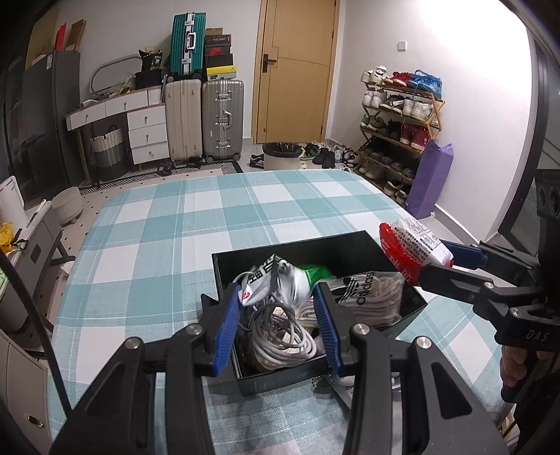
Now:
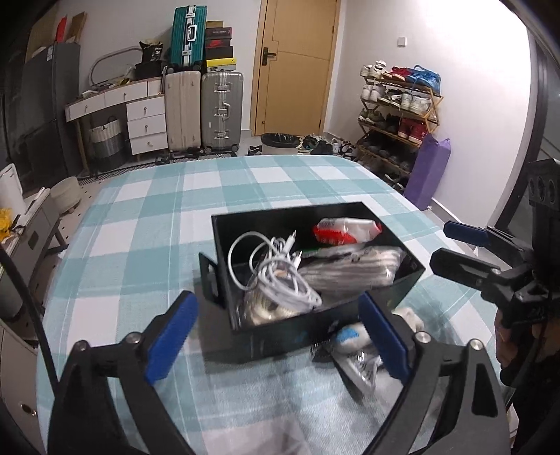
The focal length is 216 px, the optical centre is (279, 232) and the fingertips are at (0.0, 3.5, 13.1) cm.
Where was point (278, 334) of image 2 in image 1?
[280, 376]
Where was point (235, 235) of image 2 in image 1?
[235, 270]
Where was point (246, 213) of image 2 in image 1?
[245, 250]
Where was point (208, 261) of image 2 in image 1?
[210, 299]
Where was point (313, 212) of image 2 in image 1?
[314, 245]
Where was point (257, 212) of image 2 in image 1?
[256, 248]
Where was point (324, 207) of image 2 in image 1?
[326, 239]
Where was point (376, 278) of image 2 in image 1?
[380, 318]
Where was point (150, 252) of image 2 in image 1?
[153, 281]
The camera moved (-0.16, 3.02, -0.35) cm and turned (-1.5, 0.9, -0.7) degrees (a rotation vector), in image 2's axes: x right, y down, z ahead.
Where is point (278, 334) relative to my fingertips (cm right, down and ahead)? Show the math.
Match in image 1: (280, 376)
Lens distortion: too large to triangulate
Depth: about 13.4 cm
Right of the camera: about -0.1 cm
Down from the camera: about 6.9 cm
Offset = (right, down, depth) - fingertips = (-0.1, 6.9, 13.4) - (0.0, 3.5, 13.1) = (-0.1, 3.4, 0.3) cm
Between the fingers? no
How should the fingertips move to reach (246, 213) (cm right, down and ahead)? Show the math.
Match in image 1: (245, 250)
Lens distortion: small
Without the rotation = (245, 250) rotated by (1.5, -0.9, 0.7) degrees = (241, 244)
Disparity in y = 244 - 213 = 31 px
Pixels from centre = 244 - 232 = 12 px
Depth = (focal length * move down - pixels from centre * move ahead) / disparity = (216 * 3.02 - 12 * (-0.35)) / 31 = (652.32 - (-4.2)) / 31 = 656.52 / 31 = 21.2 cm
Right of the camera = (x - centre x) * depth / focal length = (246 - 279) * 21.2 / 216 = -3.2 cm
Down from the camera = (y - centre y) * depth / focal length = (213 - 232) * 21.2 / 216 = -1.9 cm
Offset = (right, down, depth) - fingertips = (-3.2, -1.9, 21.2) - (0.0, 3.5, 13.1) = (-3.2, -5.4, 8.1) cm
Between the fingers? no
